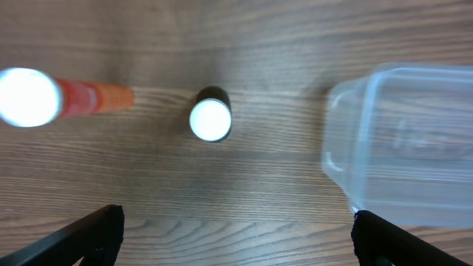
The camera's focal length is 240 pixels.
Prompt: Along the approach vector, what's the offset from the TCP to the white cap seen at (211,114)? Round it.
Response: roughly 8 cm

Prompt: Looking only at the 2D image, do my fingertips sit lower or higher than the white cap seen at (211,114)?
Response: lower

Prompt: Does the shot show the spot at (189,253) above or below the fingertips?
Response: below

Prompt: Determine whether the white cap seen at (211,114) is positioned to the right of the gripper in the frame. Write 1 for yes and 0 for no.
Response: 0

